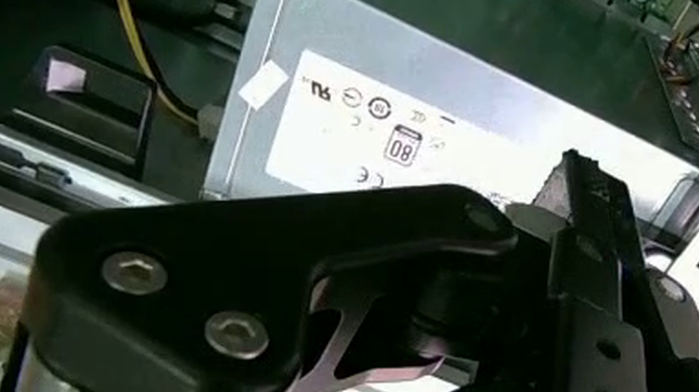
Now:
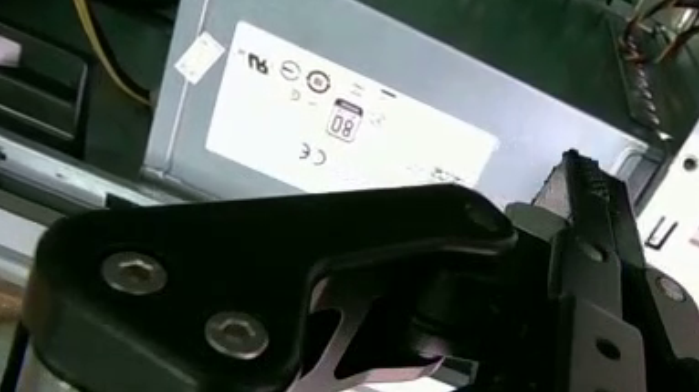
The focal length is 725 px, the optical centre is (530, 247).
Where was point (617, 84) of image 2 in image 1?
[662, 106]
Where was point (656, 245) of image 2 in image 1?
out of view
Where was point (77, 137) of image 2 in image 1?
[138, 160]
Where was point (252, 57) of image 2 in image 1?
[315, 84]
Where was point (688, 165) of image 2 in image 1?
out of view
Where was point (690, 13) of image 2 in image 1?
out of view
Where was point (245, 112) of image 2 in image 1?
[306, 137]
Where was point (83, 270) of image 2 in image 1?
on the gripper
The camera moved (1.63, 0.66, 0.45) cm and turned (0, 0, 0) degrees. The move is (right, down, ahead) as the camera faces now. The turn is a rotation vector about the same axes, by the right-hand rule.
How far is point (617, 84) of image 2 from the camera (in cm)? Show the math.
Match in image 1: (662, 106)
Lens distortion: small
With the camera's turn undone = (662, 106) rotated by (0, 0, 0) degrees = (662, 106)
Parallax in x = 662 - 617 = 45 px
Pixels from centre = 662 - 530 = 132 px
Depth = (focal length * move right - pixels from centre * move ahead) / parallax = (725 * 1.63 - 132 * 0.45) / 45 = (1181.75 - 59.4) / 45 = 1122.35 / 45 = 24.9 cm
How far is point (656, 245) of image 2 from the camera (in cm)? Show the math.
Match in image 1: out of view, so can't triangulate
Depth ~ 21.2 cm
